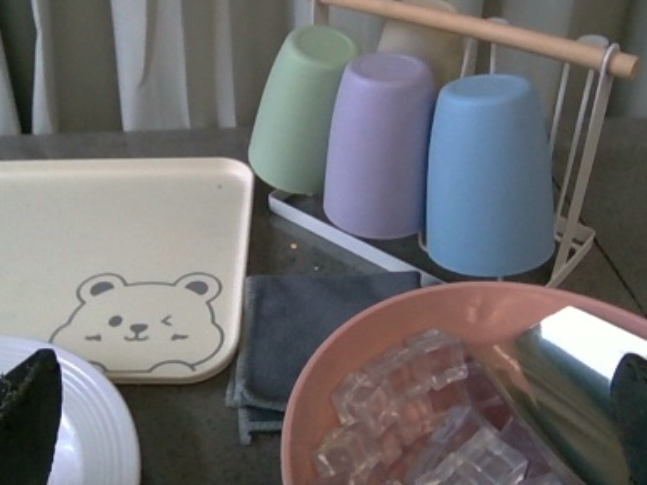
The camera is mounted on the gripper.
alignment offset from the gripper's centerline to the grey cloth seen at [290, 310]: left 0.1 in; down 7.8 in
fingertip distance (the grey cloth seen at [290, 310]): 13.2 in
